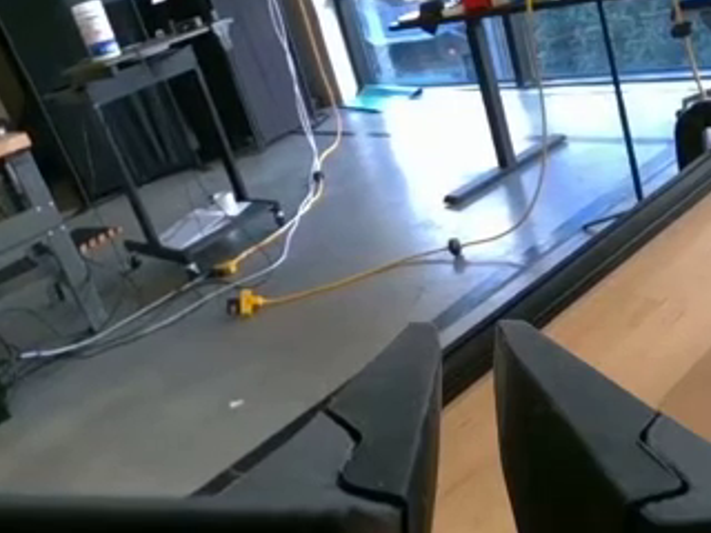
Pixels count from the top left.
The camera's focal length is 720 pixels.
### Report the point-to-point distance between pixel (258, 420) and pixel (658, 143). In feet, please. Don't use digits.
Seven feet.

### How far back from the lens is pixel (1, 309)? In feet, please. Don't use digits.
Eleven feet.

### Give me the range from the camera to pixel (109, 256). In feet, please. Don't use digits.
Twelve feet.

